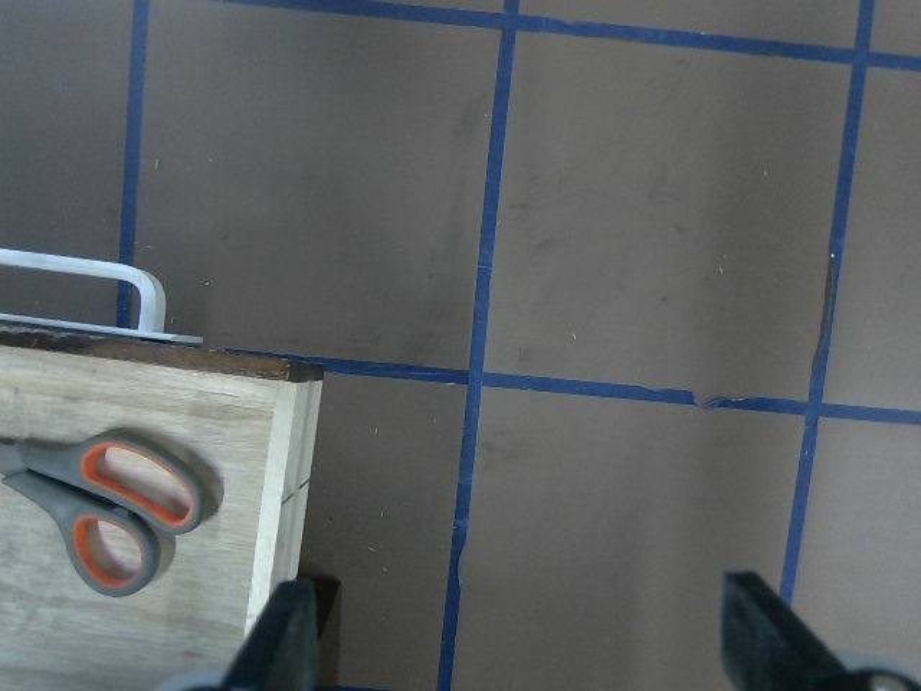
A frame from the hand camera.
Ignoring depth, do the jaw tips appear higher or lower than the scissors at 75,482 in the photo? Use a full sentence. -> The jaw tips are lower in the photo.
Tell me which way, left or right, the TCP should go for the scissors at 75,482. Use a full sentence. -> Aligning the TCP with the scissors at 75,482 requires a shift to the left.
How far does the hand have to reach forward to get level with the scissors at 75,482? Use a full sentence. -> The remaining forward travel before the fingers are even with the scissors at 75,482 is 0.177 m.
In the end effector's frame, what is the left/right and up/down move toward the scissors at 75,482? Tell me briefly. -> Shift 0.213 m left and 0.030 m down.
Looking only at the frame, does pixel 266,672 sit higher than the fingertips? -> No.
